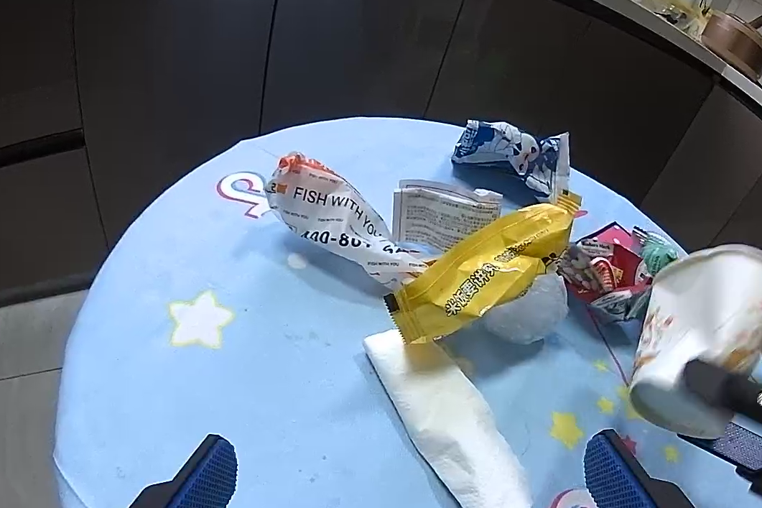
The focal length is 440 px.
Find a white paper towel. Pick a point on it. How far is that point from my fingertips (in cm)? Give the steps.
Where the fingertips would meet: at (414, 435), depth ~ 13.1 cm
White paper towel: at (447, 419), depth ~ 20.6 cm
Forward = object depth - fingertip depth = 20.6 - 13.1 = 7.5 cm
Right of the fingertips ~ 1.6 cm
Down from the fingertips ~ 1.2 cm
Straight-line distance = sqrt(forward**2 + right**2 + down**2) = sqrt(7.5**2 + 1.6**2 + 1.2**2) = 7.8 cm
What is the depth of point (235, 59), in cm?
59.6
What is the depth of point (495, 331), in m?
0.26
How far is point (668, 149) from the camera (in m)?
1.27
